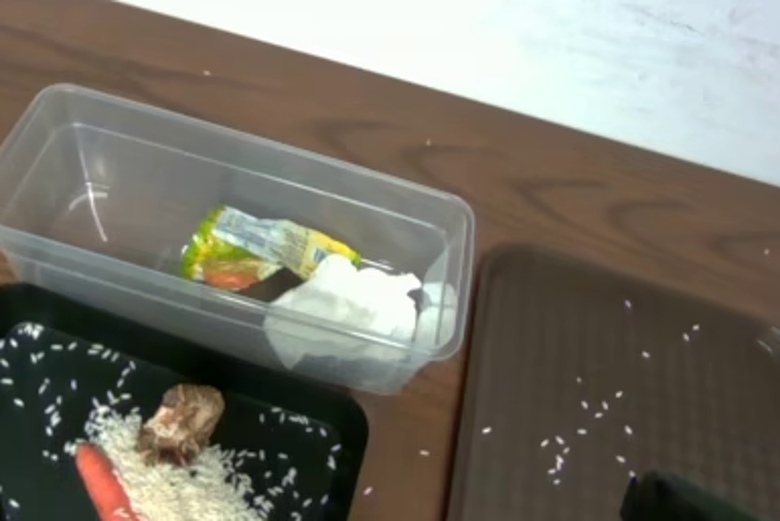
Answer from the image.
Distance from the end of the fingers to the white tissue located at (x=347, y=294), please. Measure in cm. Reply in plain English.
It's 39.1 centimetres.
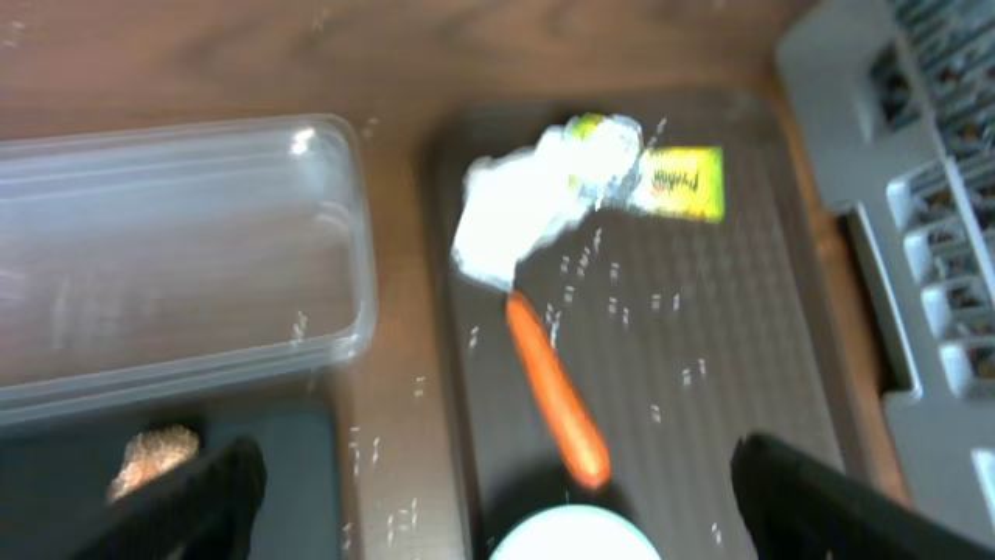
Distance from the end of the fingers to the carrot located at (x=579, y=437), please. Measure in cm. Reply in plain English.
It's 25.3 centimetres.
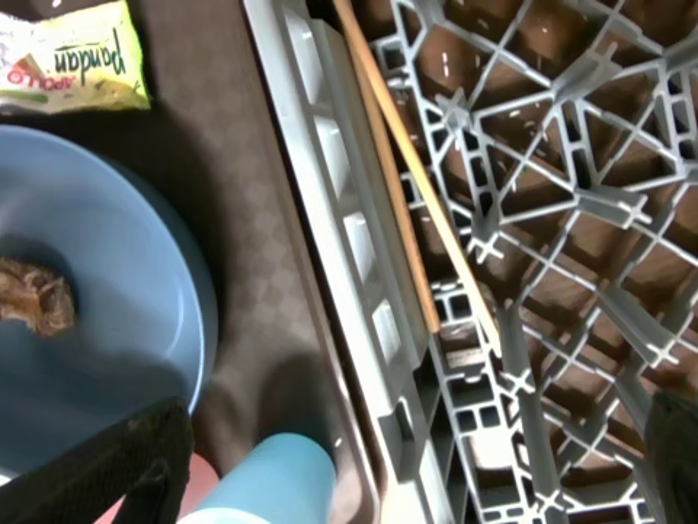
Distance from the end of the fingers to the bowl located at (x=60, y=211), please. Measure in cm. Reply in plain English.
It's 30.0 centimetres.
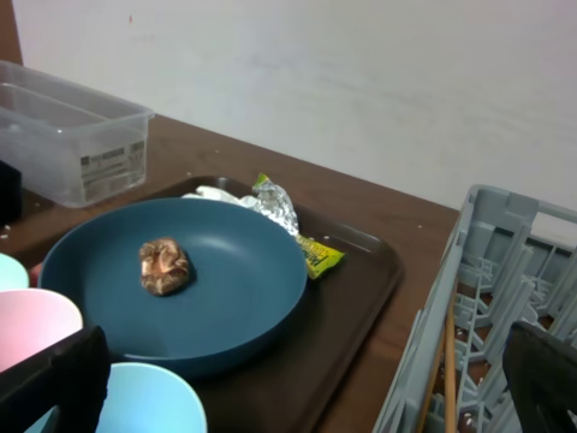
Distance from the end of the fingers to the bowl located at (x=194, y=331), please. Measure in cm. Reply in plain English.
It's 24.1 centimetres.
